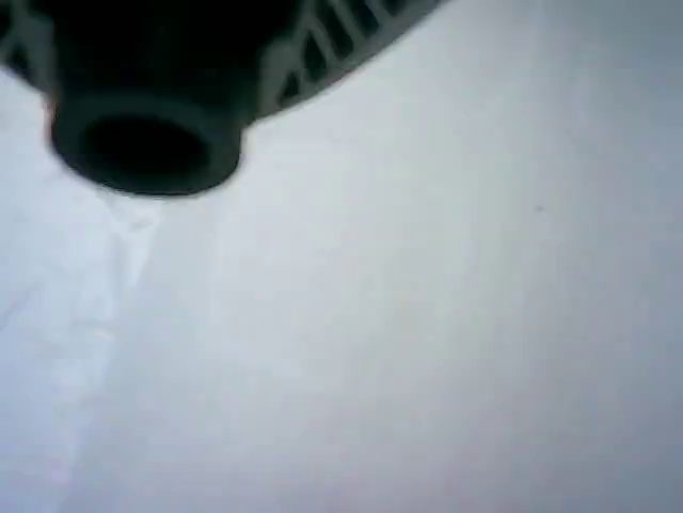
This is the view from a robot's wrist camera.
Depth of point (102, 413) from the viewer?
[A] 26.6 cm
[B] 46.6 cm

[A] 26.6 cm

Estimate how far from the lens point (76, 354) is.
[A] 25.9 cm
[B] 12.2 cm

[A] 25.9 cm

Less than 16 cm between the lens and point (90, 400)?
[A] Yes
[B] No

[B] No

